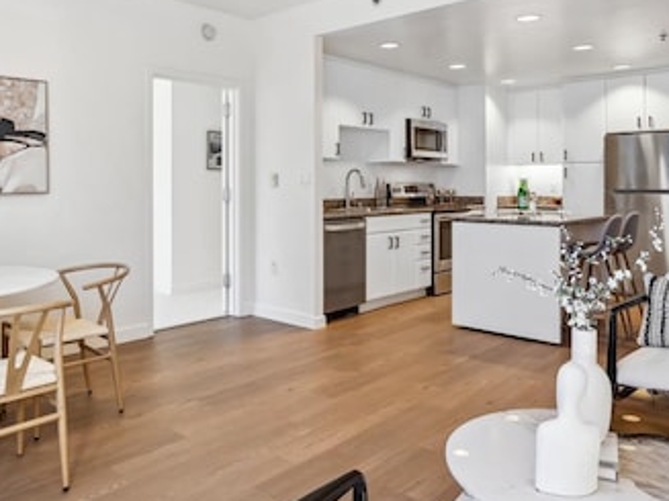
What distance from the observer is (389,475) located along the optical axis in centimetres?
260

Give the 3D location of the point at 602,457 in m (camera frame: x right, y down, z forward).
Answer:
(0.68, 0.52, 1.66)

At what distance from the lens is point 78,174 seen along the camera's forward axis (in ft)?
13.3

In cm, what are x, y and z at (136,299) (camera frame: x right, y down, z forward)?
(-150, 36, 449)

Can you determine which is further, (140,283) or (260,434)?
(140,283)

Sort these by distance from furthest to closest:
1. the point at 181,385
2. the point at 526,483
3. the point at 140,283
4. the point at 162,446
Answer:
the point at 140,283 → the point at 181,385 → the point at 162,446 → the point at 526,483

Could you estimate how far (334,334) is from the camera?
4885 millimetres

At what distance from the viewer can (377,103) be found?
20.9ft

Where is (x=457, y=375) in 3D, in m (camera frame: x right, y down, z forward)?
(0.74, 0.75, 3.90)

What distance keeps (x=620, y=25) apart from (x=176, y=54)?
3412mm

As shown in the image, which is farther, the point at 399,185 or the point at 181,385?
the point at 399,185

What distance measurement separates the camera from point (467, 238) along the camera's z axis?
16.4 feet

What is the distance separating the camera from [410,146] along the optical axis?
677 cm

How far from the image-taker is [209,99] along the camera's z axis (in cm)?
645

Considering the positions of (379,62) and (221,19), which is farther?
(379,62)

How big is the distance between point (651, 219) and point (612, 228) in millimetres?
1719

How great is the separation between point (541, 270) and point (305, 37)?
2560 mm

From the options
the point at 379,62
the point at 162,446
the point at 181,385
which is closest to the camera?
the point at 162,446

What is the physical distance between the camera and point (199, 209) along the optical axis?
6541 mm

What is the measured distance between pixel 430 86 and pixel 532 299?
11.1ft

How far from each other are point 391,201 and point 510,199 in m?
1.97

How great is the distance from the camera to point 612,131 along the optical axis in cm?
672

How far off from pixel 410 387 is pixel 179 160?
12.4 feet
